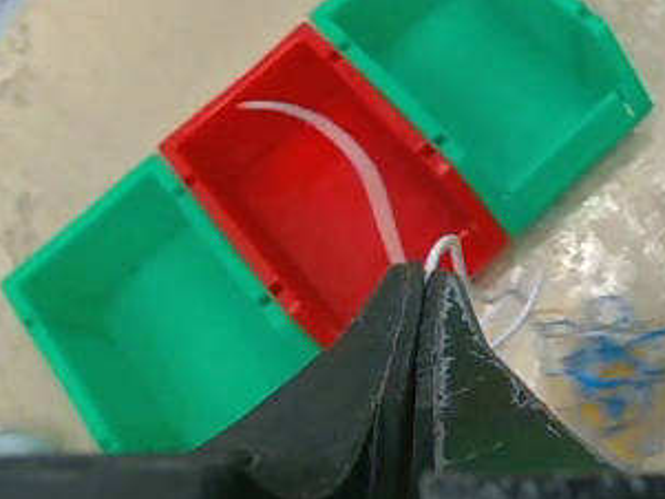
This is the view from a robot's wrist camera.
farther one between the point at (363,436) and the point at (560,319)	the point at (560,319)
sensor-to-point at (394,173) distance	0.566 metres
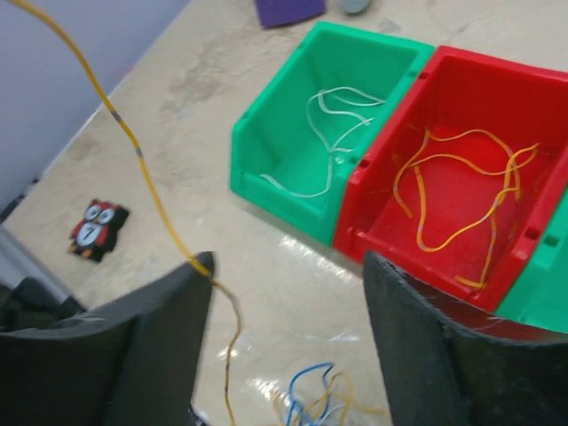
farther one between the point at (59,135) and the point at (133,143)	the point at (59,135)
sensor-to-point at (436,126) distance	0.328 metres
